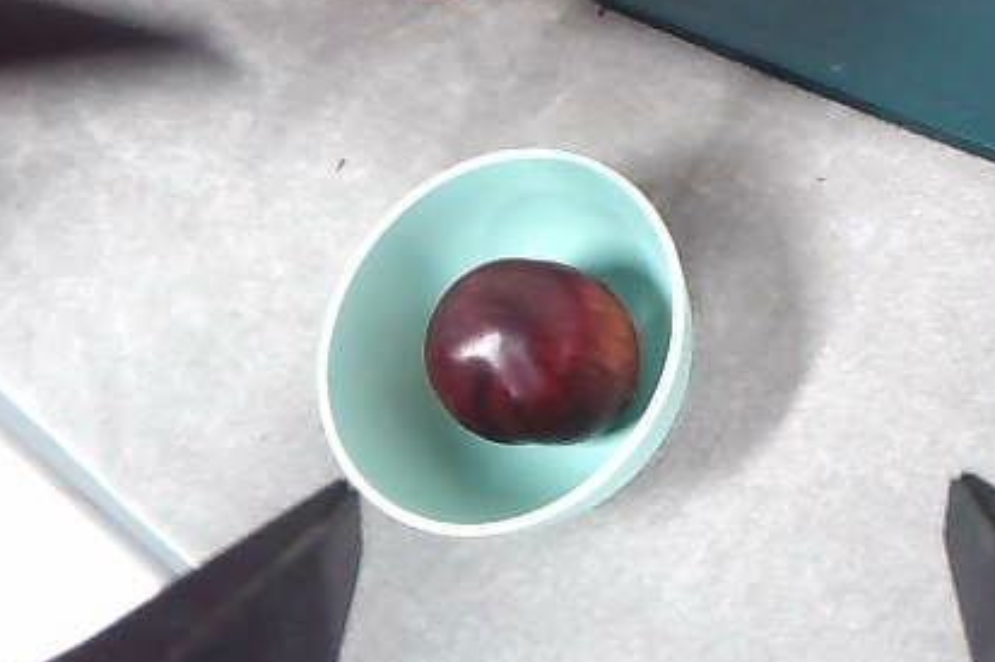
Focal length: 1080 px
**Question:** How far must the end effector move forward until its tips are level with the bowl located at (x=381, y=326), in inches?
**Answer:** 8.3

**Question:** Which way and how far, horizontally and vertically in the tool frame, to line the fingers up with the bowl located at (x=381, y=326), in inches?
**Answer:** left by 3.4 / down by 3.0

